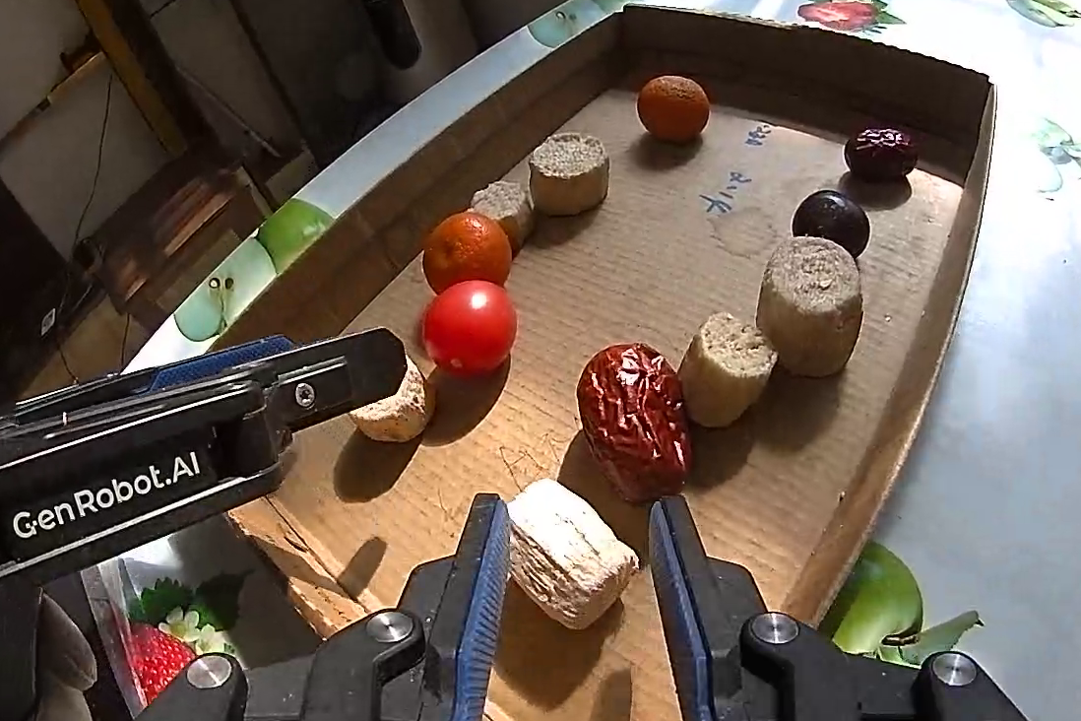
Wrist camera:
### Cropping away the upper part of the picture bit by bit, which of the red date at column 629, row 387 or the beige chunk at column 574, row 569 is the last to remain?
the beige chunk

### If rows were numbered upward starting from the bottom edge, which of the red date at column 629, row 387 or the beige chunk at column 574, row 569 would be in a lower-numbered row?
the beige chunk

